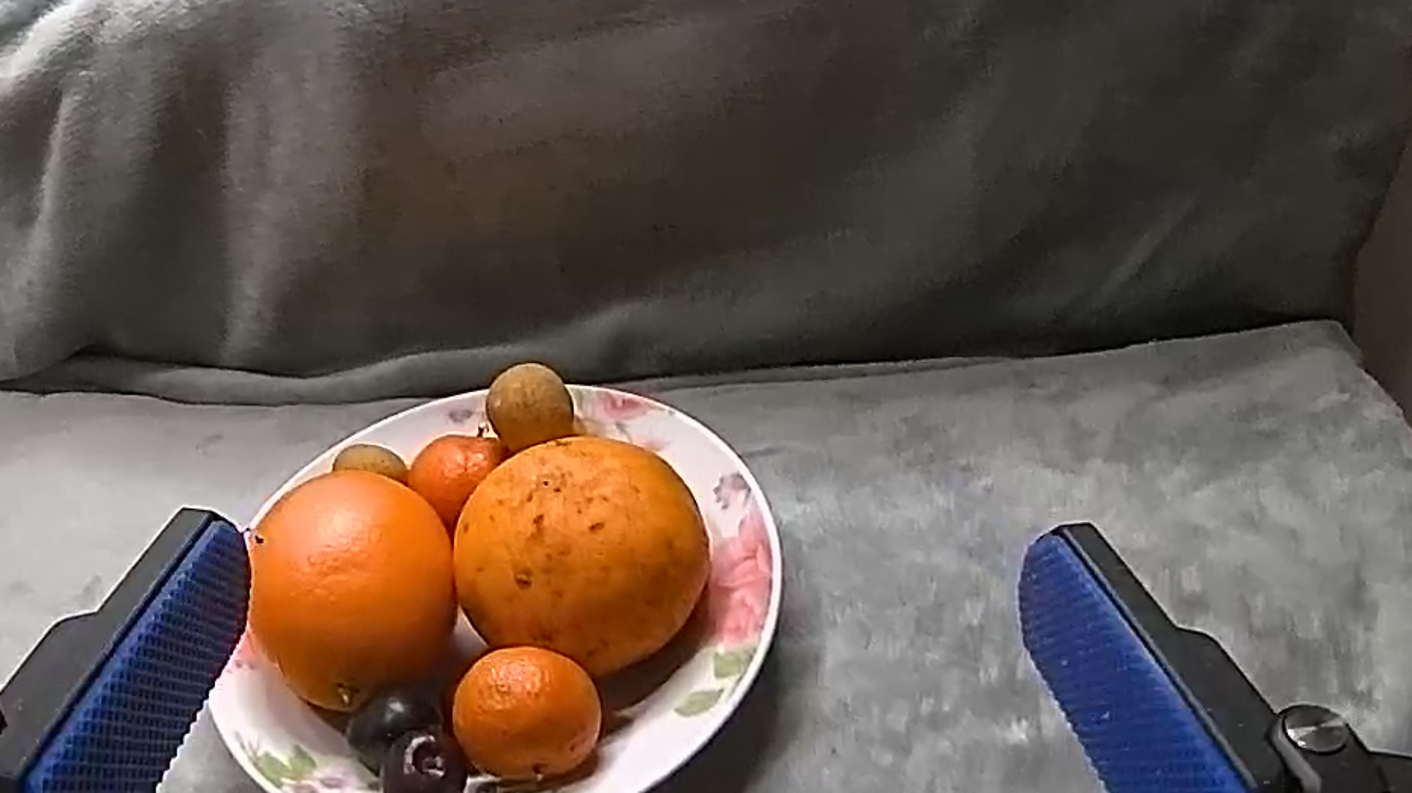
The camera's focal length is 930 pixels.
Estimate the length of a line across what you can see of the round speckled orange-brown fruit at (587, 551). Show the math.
Real span: about 7.0 cm
Edge pixels: (460, 517), (704, 584)
Span in pixels = sqrt((704 - 460)^2 + (584 - 517)^2) = 253 px
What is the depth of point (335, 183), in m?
0.347
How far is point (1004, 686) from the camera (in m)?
0.225
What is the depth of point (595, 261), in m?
0.366
